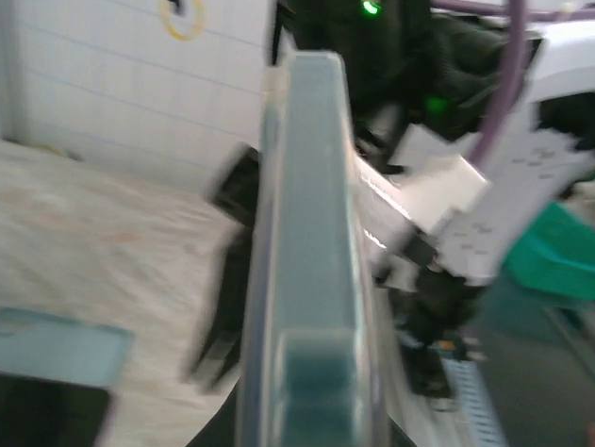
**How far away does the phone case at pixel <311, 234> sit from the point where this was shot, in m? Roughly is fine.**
About 0.06 metres

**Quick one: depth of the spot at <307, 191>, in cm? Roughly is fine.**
About 7 centimetres

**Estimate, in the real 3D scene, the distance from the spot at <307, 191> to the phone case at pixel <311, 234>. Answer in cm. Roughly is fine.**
About 1 centimetre

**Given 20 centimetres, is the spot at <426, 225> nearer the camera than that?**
Yep

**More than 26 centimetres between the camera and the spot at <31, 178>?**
Yep

